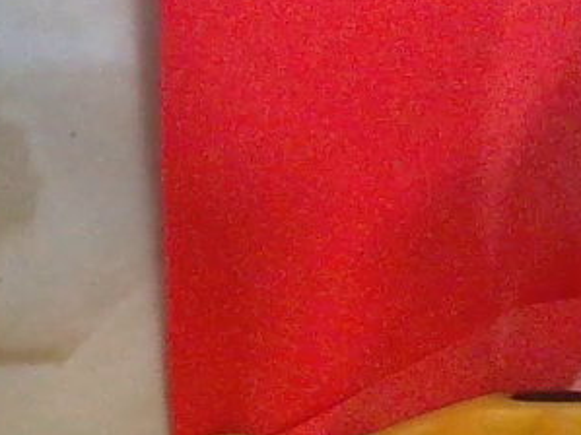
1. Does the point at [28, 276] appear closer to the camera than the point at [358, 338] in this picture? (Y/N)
Y
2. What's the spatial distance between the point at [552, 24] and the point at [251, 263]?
5.5cm
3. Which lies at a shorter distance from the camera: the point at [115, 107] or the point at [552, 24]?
The point at [115, 107]
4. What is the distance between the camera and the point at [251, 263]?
8.5cm
